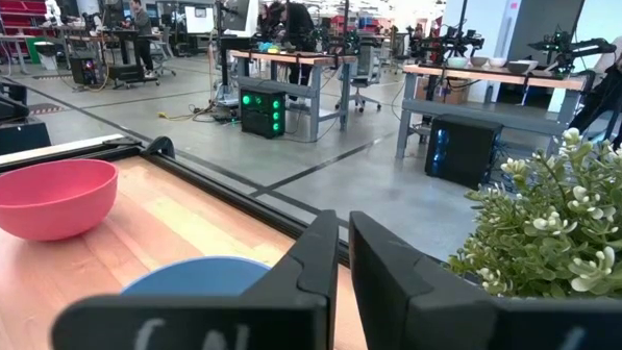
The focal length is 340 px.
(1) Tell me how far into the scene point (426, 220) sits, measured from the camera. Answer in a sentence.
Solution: Its depth is about 7.3 ft.
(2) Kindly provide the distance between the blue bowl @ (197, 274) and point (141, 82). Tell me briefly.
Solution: About 18.7 ft.
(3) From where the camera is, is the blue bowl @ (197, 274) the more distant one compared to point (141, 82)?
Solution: No.
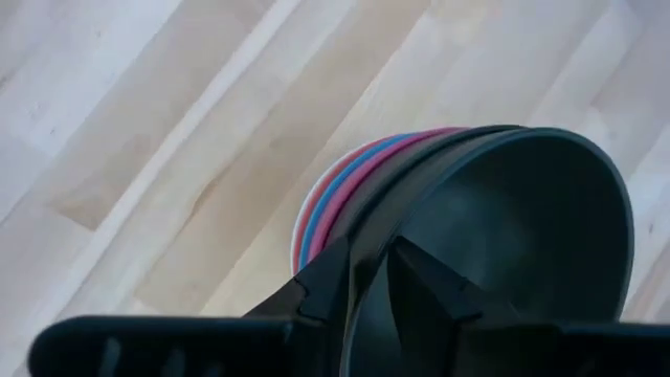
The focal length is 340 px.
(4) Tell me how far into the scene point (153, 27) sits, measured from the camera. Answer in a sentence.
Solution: Its depth is about 0.8 ft.
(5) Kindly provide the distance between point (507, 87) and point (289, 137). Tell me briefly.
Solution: About 0.7 ft.
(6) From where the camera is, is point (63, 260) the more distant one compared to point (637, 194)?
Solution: No.
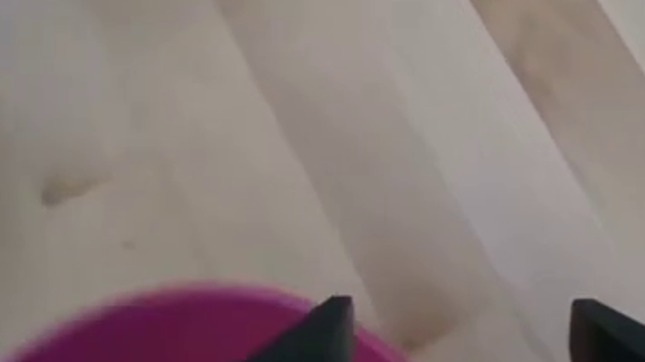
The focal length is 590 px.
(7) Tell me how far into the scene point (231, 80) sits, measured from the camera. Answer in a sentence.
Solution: Its depth is about 0.8 ft.
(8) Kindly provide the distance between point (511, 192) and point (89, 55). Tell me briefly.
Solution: About 0.6 ft.
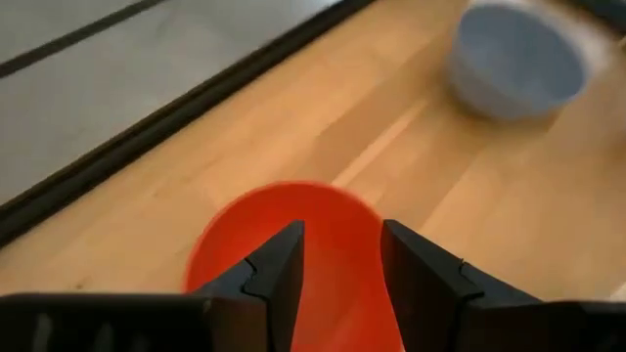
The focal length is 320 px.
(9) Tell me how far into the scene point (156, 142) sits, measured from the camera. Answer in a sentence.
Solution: Its depth is about 1.0 ft.
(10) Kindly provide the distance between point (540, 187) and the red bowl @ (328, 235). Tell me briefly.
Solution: About 0.9 ft.
